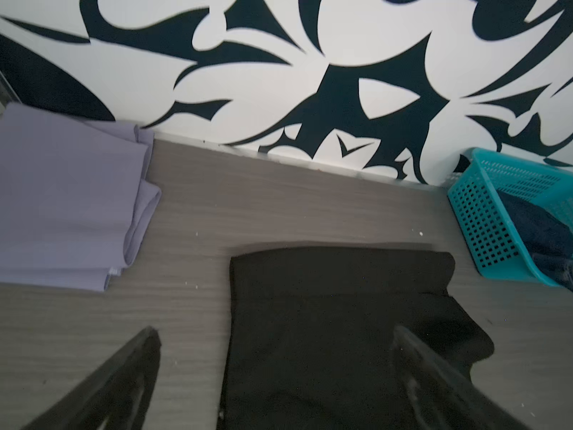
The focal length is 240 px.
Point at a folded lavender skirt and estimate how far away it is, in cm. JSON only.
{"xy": [37, 201], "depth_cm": 28.8}
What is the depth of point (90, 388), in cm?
6.5
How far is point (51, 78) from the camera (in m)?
0.365
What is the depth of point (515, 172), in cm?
55.7
